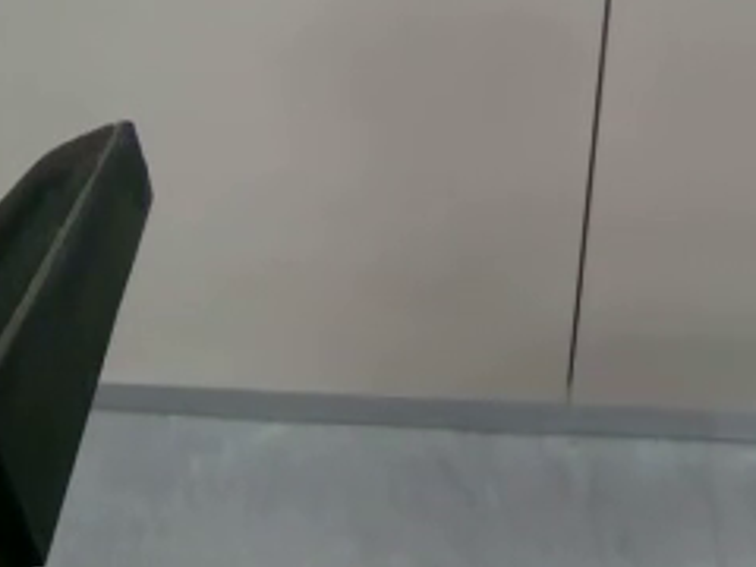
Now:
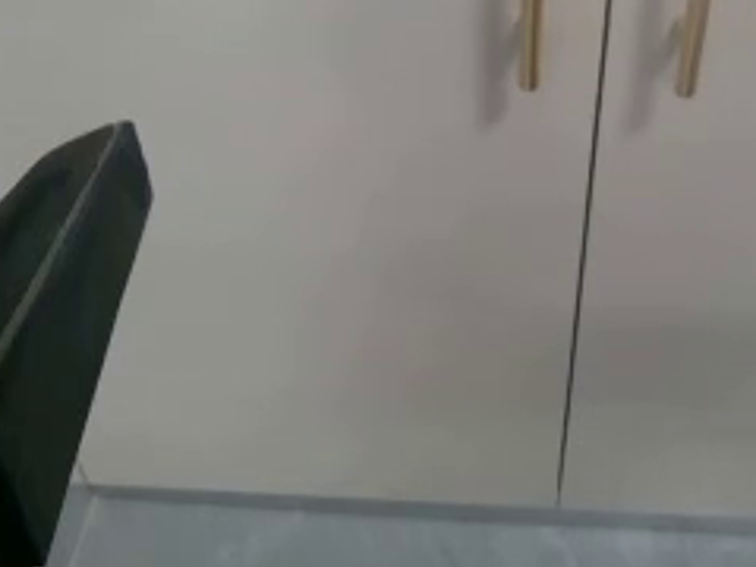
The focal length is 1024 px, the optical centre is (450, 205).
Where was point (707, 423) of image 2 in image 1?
[740, 292]
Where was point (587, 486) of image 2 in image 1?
[600, 387]
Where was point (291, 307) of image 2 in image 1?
[264, 142]
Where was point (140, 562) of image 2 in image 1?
[104, 475]
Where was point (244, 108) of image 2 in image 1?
out of view
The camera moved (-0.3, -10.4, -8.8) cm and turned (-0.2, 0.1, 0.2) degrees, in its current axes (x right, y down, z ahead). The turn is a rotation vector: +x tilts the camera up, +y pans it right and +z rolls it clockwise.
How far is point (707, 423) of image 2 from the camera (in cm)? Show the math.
Match in image 1: (740, 292)
Lens distortion: small
Without the rotation = (740, 292) rotated by (0.2, -0.1, -0.2) degrees = (738, 287)
Parallax in y = 287 − 423 = -136 px
Pixels from centre = 287 − 205 = 82 px
Depth = (focal length × move down − pixels from centre × move ahead) ÷ parallax = (1024 × (-10.4) − 82 × (-8.8)) ÷ (-136) = (-10649.6 − (-721.6)) ÷ (-136) = -9928 ÷ (-136) = 73.0 cm
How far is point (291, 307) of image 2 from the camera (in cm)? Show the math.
Match in image 1: (264, 142)
Lens distortion: small
Without the rotation = (264, 142) rotated by (0.2, -0.1, -0.2) degrees = (262, 139)
Parallax in y = 139 − 307 = -168 px
Pixels from centre = 139 − 205 = -66 px
Depth = (focal length × move down − pixels from centre × move ahead) ÷ parallax = (1024 × (-10.4) − (-66) × (-8.8)) ÷ (-168) = (-10649.6 − 580.8) ÷ (-168) = -11230.4 ÷ (-168) = 66.8 cm
